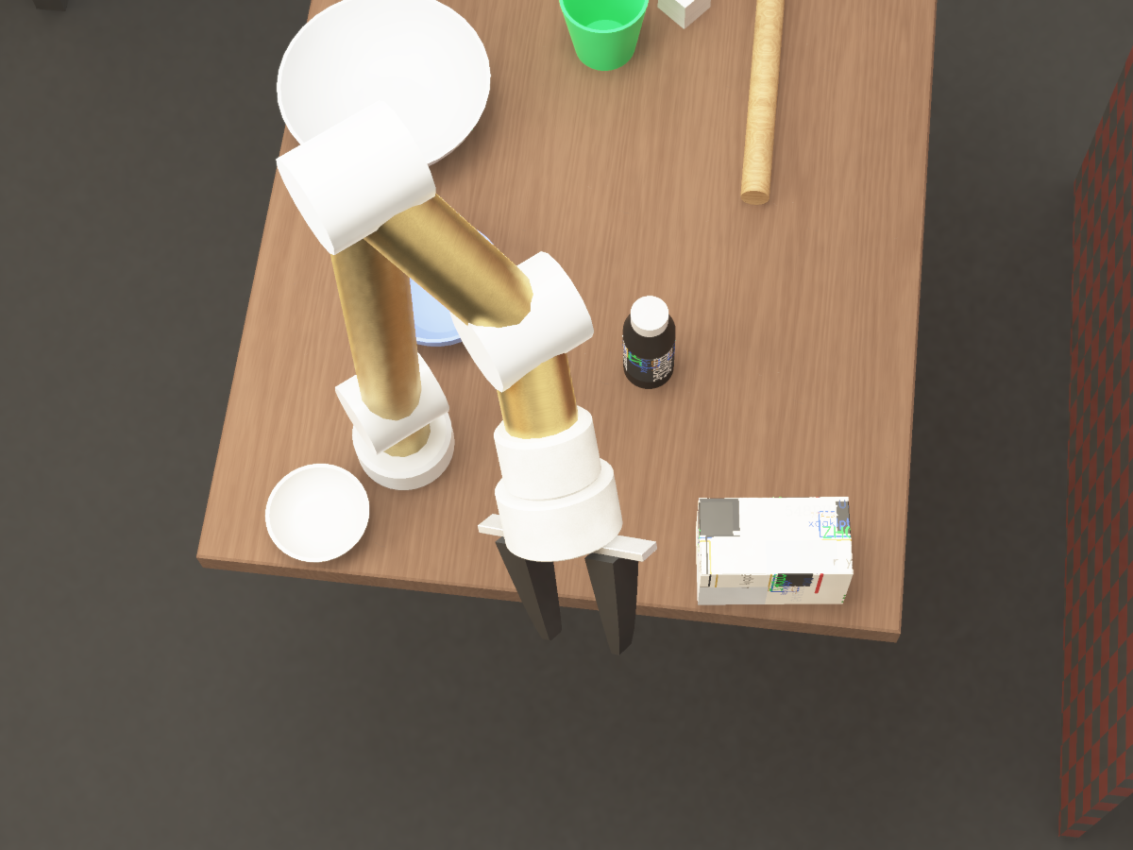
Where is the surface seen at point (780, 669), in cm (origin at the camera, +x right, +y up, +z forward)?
(24.6, -28.1, 217.8)

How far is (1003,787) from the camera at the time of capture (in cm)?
211.8

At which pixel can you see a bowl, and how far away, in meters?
(389,67), 1.710 meters

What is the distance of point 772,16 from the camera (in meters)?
1.694

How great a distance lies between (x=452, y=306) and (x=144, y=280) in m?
1.356

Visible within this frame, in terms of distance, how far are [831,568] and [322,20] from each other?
671 millimetres

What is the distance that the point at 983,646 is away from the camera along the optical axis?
2.180 m

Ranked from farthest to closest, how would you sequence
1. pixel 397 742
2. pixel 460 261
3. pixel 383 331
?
pixel 397 742, pixel 383 331, pixel 460 261

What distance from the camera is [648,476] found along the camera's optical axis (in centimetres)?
155.7

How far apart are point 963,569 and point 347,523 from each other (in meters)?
0.935

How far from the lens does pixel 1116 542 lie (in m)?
1.953

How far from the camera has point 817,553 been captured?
56.88 inches

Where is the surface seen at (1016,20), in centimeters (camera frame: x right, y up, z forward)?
(59.6, 53.6, 250.3)

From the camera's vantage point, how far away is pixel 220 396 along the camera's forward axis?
2.332 m

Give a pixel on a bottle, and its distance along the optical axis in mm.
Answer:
[649, 344], 1514 mm

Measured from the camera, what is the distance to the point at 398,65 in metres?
1.710

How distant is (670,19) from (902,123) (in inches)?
9.15

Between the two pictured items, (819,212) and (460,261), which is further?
(819,212)

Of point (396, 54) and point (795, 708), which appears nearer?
point (396, 54)
